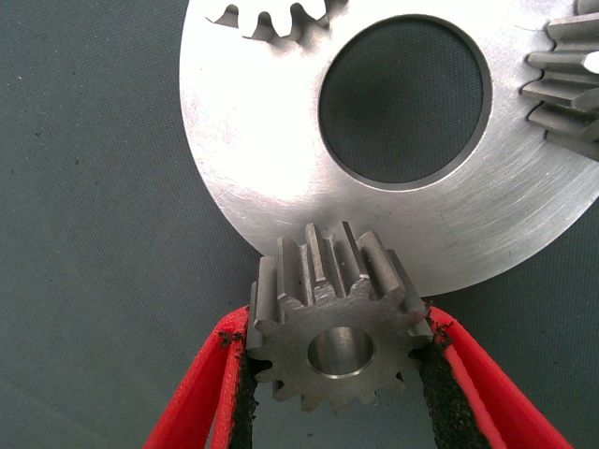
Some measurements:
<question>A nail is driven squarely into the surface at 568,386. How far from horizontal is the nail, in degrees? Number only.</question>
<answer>90</answer>
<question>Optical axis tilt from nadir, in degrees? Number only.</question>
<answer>25</answer>
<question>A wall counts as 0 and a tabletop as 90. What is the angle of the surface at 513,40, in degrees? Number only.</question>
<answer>88</answer>
